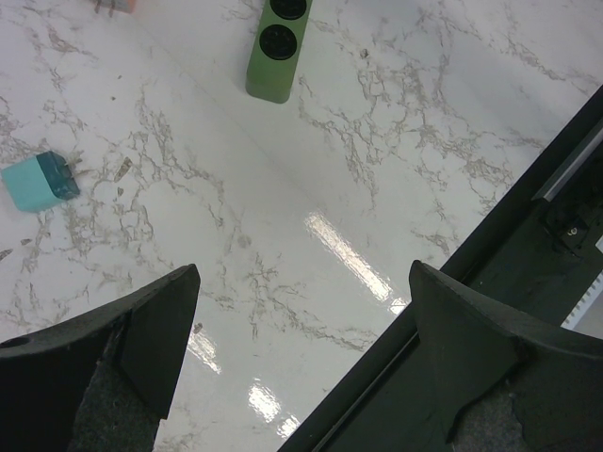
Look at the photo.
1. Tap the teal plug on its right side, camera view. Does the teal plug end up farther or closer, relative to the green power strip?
farther
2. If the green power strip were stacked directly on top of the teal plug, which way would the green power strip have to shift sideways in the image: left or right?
left
